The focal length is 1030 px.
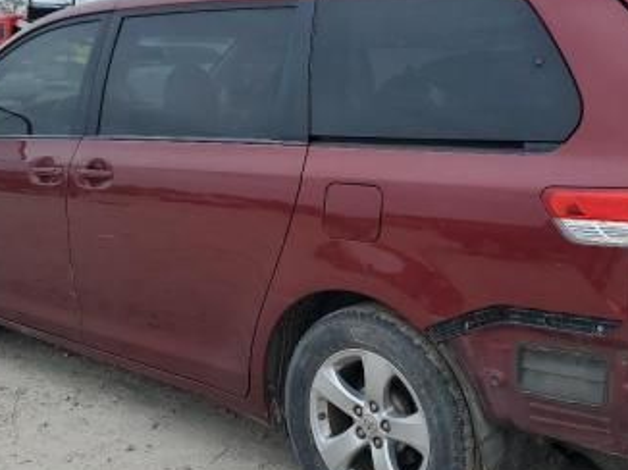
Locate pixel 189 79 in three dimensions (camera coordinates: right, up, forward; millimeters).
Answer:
(-466, 582, 3883)

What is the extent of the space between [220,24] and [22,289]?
1.63 metres

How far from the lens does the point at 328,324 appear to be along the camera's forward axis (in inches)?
129

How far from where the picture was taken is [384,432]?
320 cm

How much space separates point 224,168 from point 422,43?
850 millimetres

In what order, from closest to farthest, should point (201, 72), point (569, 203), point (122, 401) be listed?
1. point (569, 203)
2. point (201, 72)
3. point (122, 401)

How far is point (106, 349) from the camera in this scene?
13.9 ft

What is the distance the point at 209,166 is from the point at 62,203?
917 mm

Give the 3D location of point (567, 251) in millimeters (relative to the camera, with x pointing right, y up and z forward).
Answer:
(661, -43, 2678)

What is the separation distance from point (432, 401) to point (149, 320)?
4.55 feet

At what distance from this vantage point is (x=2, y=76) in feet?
15.8

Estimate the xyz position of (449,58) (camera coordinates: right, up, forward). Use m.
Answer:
(0.41, 0.53, 3.10)

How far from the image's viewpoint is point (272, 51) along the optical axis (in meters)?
3.60

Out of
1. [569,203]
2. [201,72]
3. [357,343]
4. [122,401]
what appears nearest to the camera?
[569,203]

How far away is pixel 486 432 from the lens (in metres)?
2.98

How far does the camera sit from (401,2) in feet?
10.7

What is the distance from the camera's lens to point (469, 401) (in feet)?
9.79

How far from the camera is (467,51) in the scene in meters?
3.06

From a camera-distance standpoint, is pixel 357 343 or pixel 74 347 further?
pixel 74 347

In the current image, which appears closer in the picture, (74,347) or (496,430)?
(496,430)

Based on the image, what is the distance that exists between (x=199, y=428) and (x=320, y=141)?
59.1 inches

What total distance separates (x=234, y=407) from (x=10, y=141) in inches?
67.7

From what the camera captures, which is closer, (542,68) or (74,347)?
(542,68)
